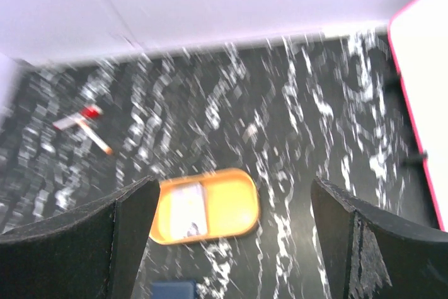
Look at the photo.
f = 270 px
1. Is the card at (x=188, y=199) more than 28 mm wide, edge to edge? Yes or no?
yes
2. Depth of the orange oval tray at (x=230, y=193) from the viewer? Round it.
48 cm
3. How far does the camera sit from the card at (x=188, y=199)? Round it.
47 cm
